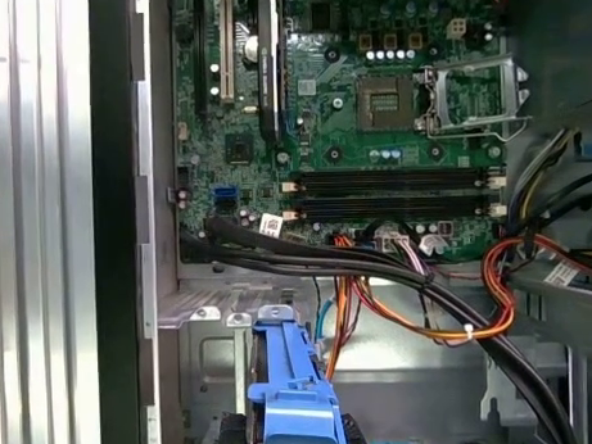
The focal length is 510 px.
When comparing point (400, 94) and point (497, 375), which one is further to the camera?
point (400, 94)

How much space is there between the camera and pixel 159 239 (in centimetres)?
34.2

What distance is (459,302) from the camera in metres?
0.316

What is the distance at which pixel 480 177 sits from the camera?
14.77 inches

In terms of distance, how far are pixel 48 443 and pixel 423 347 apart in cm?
31.4

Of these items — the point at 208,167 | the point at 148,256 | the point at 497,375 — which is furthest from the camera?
the point at 208,167

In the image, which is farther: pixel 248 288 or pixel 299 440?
pixel 248 288

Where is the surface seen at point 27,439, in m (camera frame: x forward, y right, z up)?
(0.396, -0.221, -0.179)

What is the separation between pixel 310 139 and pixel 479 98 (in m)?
0.129

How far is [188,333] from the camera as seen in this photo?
395 mm

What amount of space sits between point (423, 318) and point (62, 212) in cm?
30.1

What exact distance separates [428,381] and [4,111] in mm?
404

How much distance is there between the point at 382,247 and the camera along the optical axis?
1.192 feet

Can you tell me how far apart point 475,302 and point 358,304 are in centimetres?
8.7

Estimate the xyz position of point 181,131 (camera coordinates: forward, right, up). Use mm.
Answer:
(379, -86, 68)

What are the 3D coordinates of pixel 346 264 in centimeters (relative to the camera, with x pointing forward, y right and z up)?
(31.7, 3.1, -2.7)

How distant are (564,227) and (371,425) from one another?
211 mm

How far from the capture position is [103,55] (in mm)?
227

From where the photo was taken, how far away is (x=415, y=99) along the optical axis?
0.386 meters

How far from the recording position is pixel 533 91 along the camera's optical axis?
353 mm

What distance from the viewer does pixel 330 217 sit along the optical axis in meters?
0.378

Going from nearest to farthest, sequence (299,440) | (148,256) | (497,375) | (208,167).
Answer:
1. (299,440)
2. (148,256)
3. (497,375)
4. (208,167)

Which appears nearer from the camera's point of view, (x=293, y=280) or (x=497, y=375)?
(x=497, y=375)
